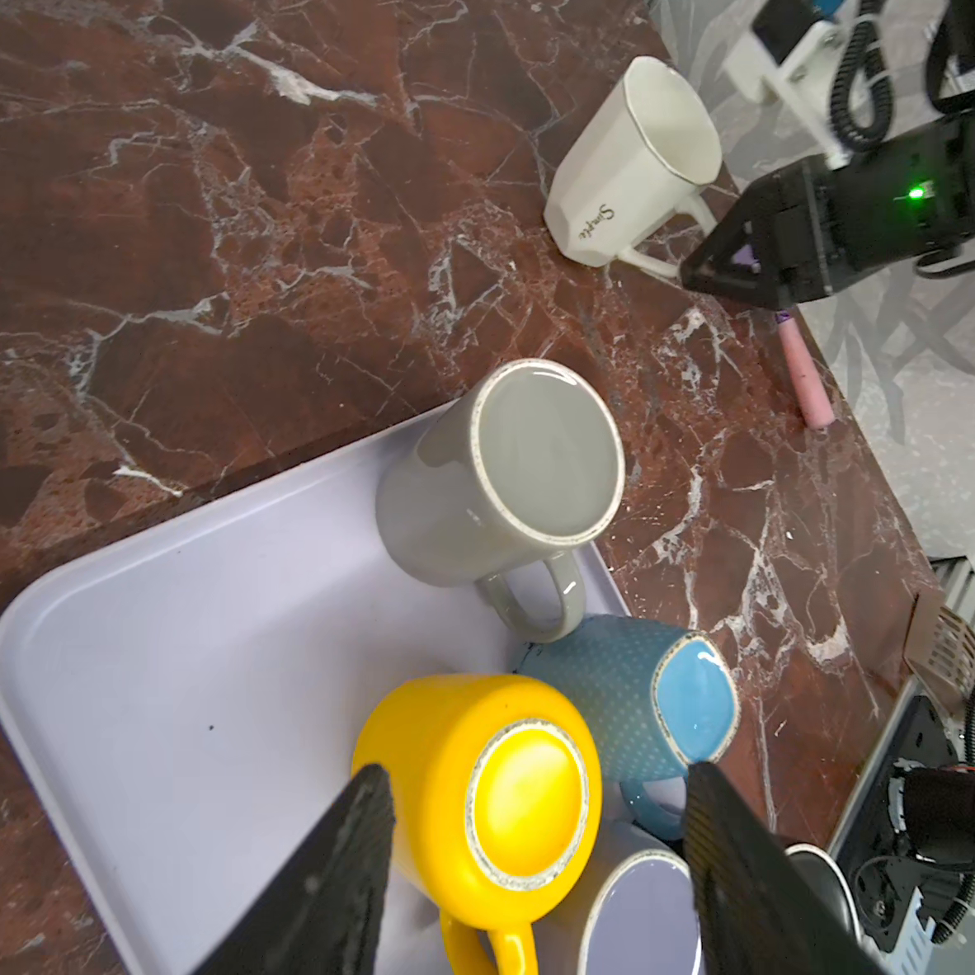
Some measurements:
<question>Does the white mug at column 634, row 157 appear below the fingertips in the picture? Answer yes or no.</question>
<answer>No.</answer>
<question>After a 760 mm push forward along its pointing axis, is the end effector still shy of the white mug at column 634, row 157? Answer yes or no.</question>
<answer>no</answer>
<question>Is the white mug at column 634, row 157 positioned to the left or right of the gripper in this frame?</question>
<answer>Pretty sure it's right.</answer>
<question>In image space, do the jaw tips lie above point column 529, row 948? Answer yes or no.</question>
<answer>Yes.</answer>
